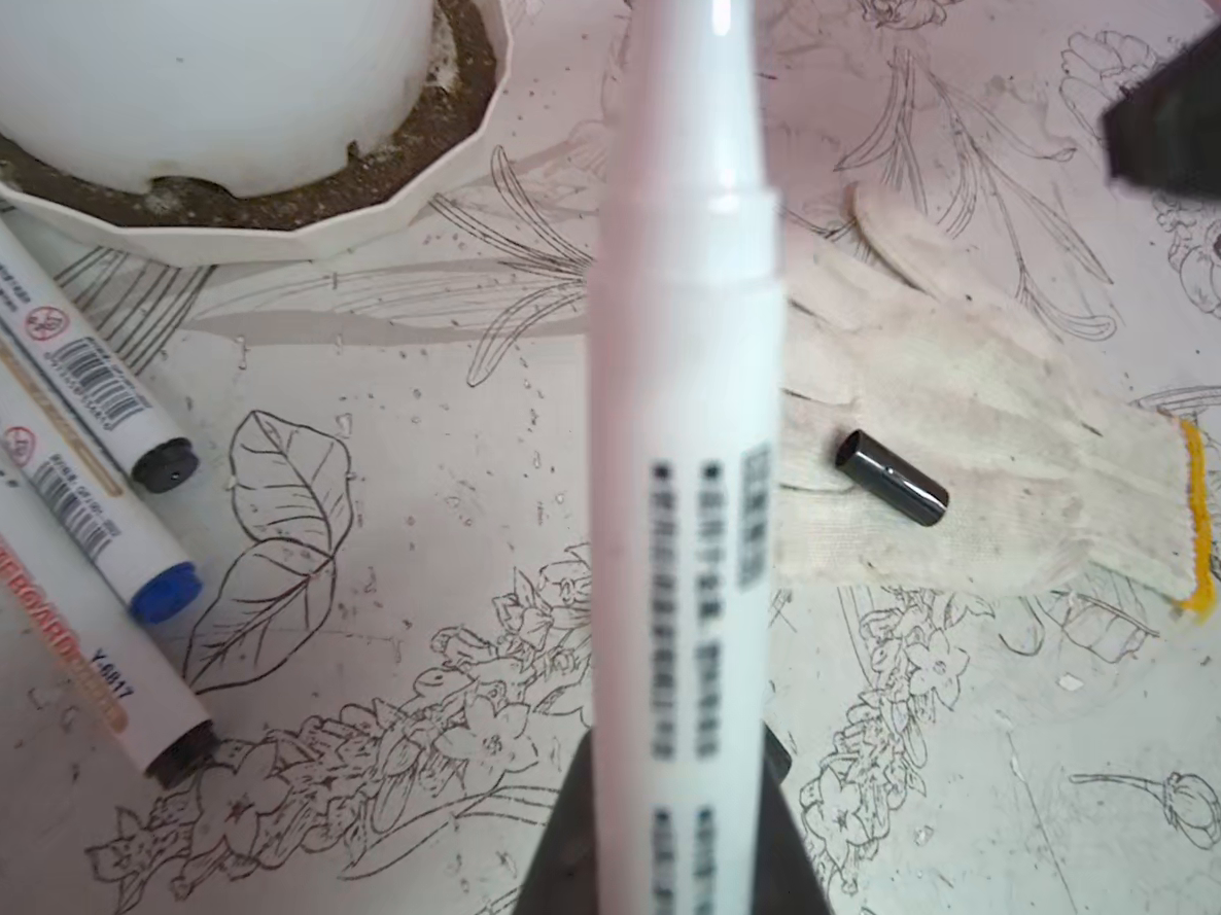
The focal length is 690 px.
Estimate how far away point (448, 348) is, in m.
0.205
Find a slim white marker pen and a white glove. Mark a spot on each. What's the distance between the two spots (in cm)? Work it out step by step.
Slim white marker pen: at (689, 316), depth: about 4.3 cm
White glove: at (922, 362), depth: about 24.9 cm
Gap in the image plane: about 9.0 cm
Depth gap = 24.9 - 4.3 = 20.6 cm
Distance = sqrt(gap in the image plane^2 + depth gap^2) = sqrt(9.0^2 + 20.6^2) = 22.5 cm
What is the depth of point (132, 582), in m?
0.150
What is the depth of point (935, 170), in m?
0.298
